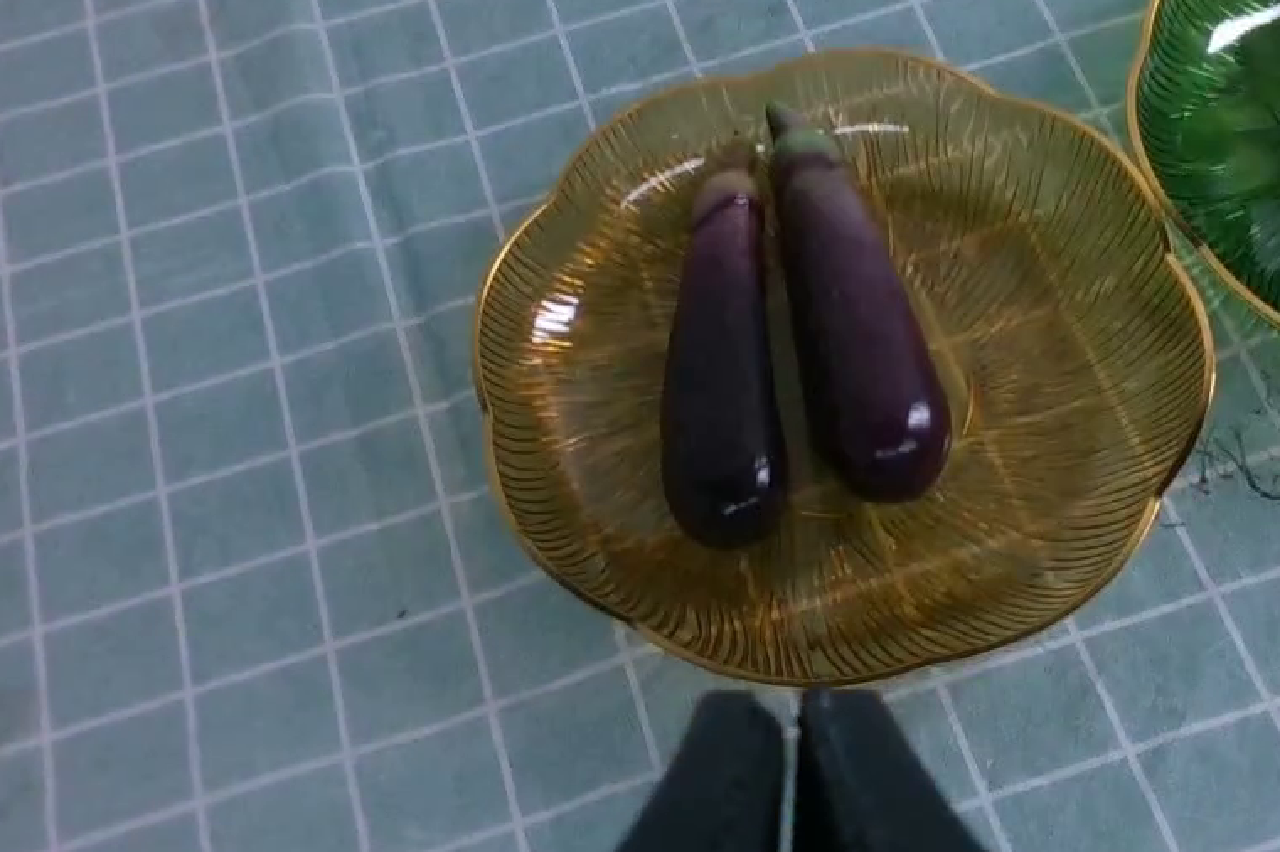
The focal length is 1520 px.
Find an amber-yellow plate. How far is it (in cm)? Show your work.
Pixel: (1051, 475)
Edge pixels: (485, 445), (1196, 292)
Apparent size = sqrt((1196 - 485)**2 + (445 - 292)**2) = 727 px
Physical size ~ 24.6 cm
Distance = focal length * physical size / apparent size = 1520 * 24.6 / 727 = 51.4 cm
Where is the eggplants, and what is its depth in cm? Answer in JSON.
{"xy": [856, 324], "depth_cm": 50.4}
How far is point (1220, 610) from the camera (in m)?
0.494
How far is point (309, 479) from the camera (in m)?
0.546
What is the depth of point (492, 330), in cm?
53.0
